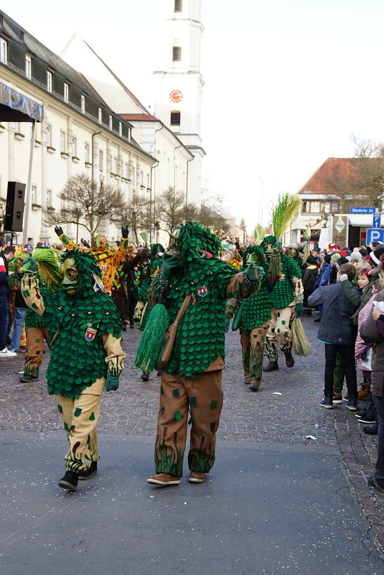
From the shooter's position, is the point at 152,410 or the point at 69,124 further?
the point at 69,124

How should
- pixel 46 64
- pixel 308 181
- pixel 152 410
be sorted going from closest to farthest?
pixel 152 410
pixel 46 64
pixel 308 181

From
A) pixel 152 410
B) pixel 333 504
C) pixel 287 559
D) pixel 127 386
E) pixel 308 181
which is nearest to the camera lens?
pixel 287 559

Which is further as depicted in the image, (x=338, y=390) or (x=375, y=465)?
(x=338, y=390)

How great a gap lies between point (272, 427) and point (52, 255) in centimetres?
309

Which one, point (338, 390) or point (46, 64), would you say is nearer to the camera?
point (338, 390)

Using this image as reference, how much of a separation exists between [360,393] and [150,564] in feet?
17.2

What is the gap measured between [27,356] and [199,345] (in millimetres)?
4800

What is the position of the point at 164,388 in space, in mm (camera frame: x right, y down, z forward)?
(-219, 790, 5198)

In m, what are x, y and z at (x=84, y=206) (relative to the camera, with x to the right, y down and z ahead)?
(-5.16, -3.93, 32.02)

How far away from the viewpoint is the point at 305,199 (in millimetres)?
66140

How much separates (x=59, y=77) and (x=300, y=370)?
3114cm

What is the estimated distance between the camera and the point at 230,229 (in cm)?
7899

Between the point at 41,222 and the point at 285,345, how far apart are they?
25.7m

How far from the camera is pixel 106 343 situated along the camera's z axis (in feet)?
16.8

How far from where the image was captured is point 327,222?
92.2 ft

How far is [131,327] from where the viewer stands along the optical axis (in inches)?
690

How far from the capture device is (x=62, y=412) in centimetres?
509

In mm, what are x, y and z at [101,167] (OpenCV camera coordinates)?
(-6298, -8368, 46255)

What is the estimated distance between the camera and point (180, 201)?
168 ft

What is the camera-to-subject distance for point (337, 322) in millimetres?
7585

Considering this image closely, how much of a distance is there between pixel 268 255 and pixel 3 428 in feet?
15.4

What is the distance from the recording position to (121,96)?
60150mm
